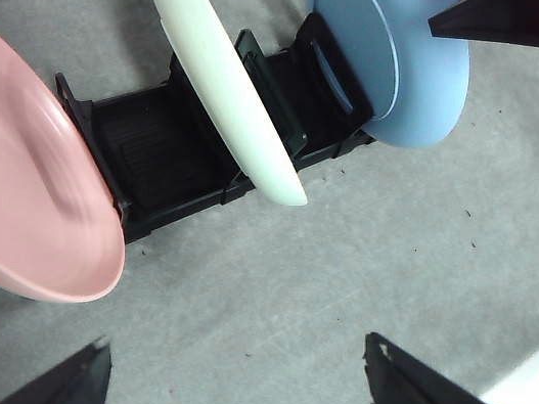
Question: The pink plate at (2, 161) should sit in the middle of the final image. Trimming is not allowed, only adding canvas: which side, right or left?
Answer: left

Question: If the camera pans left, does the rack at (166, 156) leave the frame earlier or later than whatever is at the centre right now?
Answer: later

